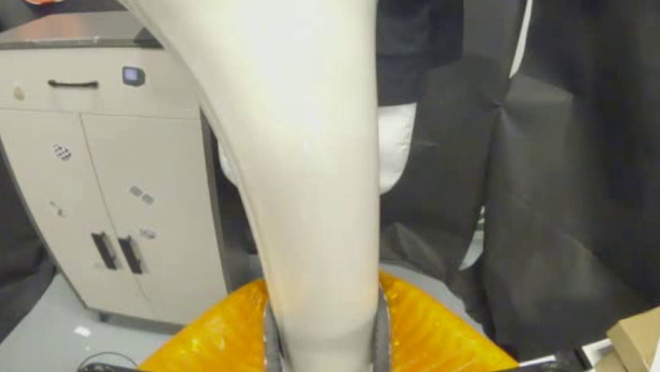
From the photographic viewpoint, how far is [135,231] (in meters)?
0.83

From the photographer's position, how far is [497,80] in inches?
42.61

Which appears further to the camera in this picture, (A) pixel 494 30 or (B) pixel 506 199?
(B) pixel 506 199

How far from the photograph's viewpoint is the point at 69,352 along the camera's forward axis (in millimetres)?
1049

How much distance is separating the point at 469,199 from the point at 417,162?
247mm

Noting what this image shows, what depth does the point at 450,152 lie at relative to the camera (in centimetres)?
126.3

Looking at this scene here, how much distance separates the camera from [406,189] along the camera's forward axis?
141.5cm

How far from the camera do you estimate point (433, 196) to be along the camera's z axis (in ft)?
4.57

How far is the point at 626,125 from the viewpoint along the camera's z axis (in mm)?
730

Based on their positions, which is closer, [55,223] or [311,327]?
[311,327]

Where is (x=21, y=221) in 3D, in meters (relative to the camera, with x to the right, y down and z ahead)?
(-1.100, 0.212, 1.137)

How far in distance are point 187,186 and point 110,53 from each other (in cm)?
32.1

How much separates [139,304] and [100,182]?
20.00 inches

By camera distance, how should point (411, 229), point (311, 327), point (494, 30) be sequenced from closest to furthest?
point (311, 327), point (494, 30), point (411, 229)

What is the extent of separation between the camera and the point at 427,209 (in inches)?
56.75

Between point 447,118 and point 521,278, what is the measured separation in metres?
0.64

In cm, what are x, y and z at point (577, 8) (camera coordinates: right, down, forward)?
(63.4, -47.9, 77.7)

